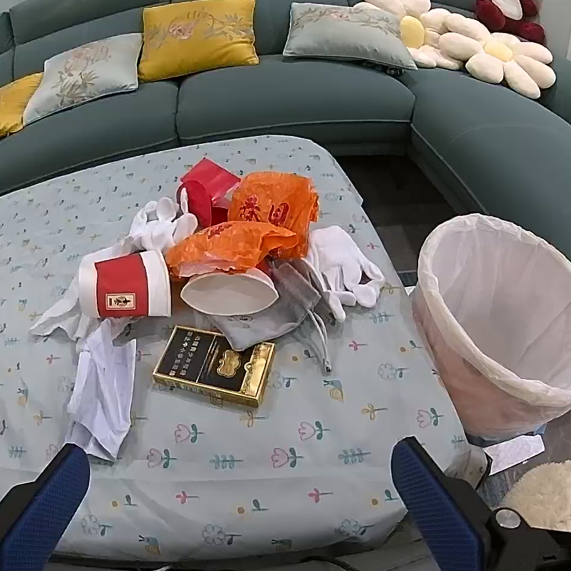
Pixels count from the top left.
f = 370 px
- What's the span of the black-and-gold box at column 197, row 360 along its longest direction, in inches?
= 4
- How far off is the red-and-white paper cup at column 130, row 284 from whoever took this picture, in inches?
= 13
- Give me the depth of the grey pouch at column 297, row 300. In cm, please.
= 32
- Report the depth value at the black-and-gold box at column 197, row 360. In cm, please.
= 31
